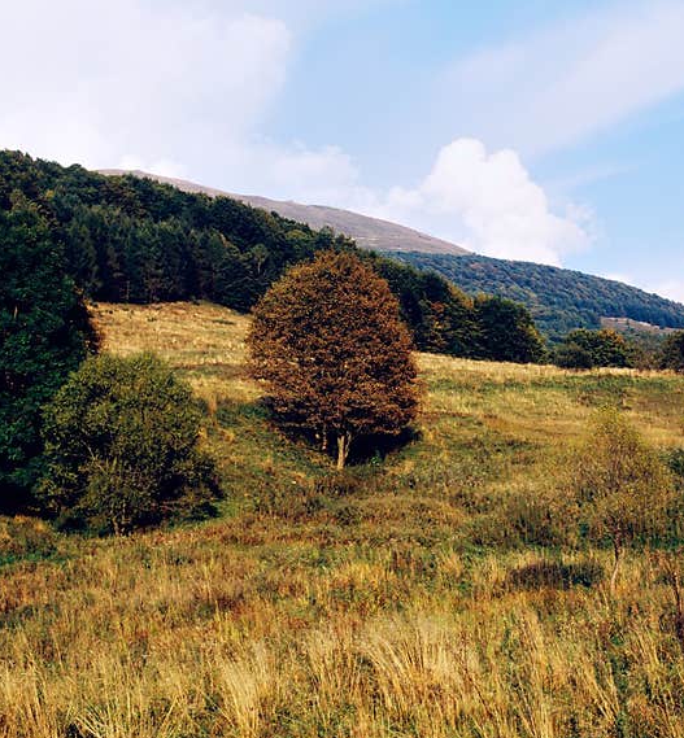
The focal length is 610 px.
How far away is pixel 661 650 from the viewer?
652cm

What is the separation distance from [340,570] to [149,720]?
285 inches

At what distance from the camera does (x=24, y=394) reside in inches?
954

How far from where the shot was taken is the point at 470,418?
4169cm

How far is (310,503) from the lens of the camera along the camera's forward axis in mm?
23994

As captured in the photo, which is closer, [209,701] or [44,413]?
[209,701]

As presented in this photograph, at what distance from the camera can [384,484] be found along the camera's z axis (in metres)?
28.0

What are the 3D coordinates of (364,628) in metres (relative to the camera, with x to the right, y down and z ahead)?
(0.34, 3.33, 8.14)

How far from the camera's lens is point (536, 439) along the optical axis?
1452 inches

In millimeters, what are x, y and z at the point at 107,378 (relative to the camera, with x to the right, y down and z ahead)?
(-8357, 263, 23593)

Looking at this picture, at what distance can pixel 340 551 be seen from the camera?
49.9 ft

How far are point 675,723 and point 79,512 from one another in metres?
20.7

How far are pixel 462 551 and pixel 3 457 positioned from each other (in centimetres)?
1732

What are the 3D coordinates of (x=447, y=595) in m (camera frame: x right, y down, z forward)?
(1.74, 3.63, 9.92)

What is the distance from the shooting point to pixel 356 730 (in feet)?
17.5

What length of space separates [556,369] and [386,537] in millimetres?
50566

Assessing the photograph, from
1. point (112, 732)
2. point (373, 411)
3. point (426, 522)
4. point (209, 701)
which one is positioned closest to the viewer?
point (112, 732)

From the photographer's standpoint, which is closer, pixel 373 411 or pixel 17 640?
pixel 17 640

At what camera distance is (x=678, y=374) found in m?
58.1

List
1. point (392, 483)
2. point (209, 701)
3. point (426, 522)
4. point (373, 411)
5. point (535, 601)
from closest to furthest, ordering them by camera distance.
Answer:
point (209, 701) < point (535, 601) < point (426, 522) < point (392, 483) < point (373, 411)

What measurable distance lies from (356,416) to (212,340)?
3257 cm

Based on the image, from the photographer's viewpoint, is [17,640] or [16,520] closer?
[17,640]

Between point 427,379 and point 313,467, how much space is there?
70.8ft
